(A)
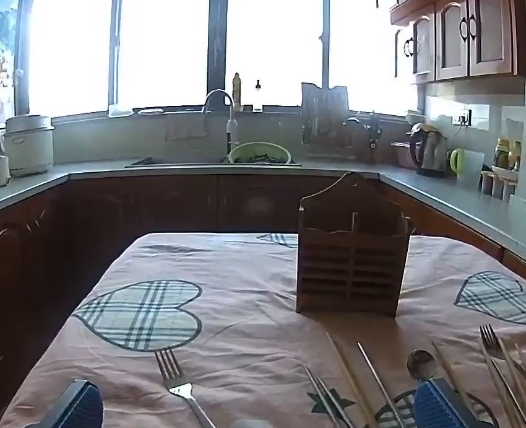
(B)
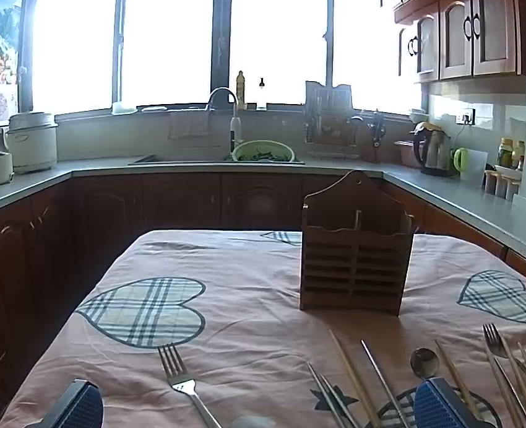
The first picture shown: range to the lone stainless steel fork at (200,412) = 0.30 meters
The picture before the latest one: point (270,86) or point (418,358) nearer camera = point (418,358)
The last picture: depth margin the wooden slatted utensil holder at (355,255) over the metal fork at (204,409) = 0.18 meters
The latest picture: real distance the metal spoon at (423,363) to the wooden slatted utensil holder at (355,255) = 0.17 meters
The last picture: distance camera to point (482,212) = 0.96 meters
